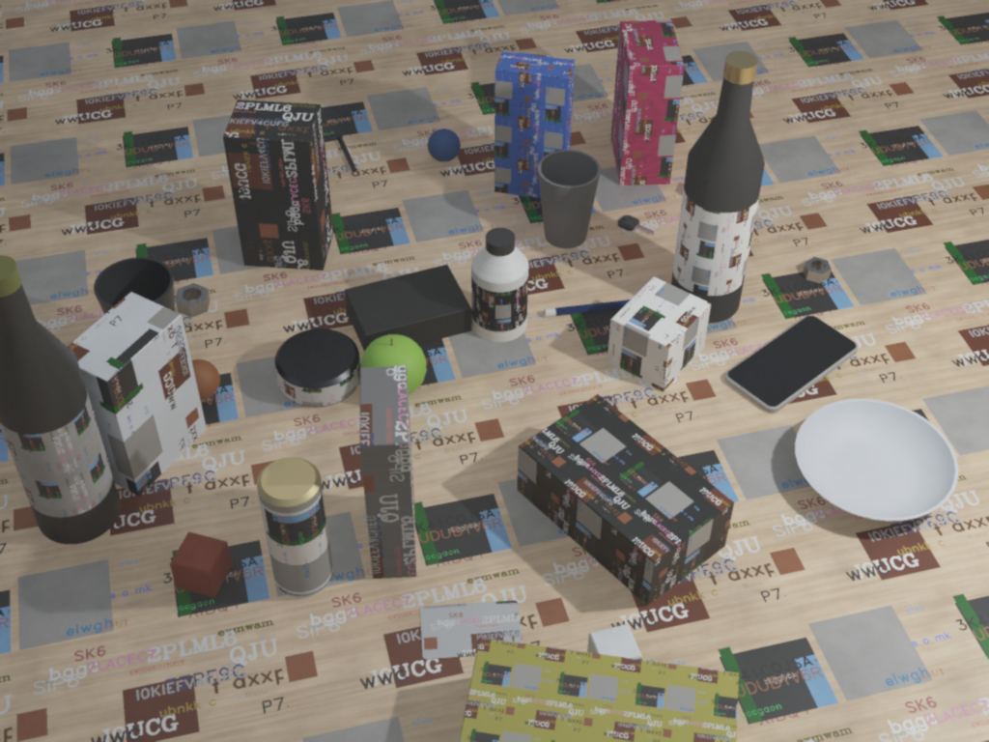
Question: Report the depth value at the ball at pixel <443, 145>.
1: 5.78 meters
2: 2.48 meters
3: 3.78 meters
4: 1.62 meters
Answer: 4

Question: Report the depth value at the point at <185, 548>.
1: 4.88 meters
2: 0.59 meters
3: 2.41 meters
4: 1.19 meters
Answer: 4

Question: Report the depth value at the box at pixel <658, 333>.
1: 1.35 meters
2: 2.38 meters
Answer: 1

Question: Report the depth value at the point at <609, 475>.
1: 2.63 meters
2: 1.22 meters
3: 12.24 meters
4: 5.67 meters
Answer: 2

